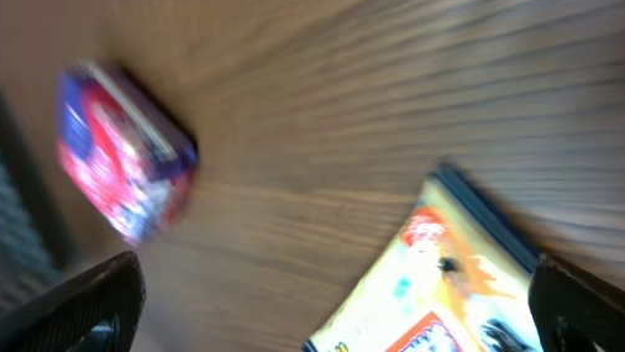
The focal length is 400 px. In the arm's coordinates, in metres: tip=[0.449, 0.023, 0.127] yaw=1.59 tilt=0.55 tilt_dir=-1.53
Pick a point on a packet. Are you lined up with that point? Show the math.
Packet: at (129, 158)
Going straight down, the gripper lands at: (476, 100)
Offset right in the picture ≈ -0.238 m
Offset up in the picture ≈ -0.081 m
Picture right, in the arm's axes = (cos(yaw), sin(yaw)) = (cos(1.59), sin(1.59)) = (-0.019, 1.000)
Picture up, in the arm's axes = (-sin(yaw), cos(yaw)) = (-1.000, -0.019)
Move = offset right * picture right + offset up * picture up = -0.238 * (-0.019, 1.000) + (-0.081) * (-1.000, -0.019) = (0.086, -0.236) m
Target = tip + move = (0.449, 0.023) + (0.086, -0.236) = (0.535, -0.213) m
Distance to move = sqrt(0.086^2 + (-0.236)^2) = 0.251 m
Lined up (within 0.02 m)? 0.251 >= 0.02, so no
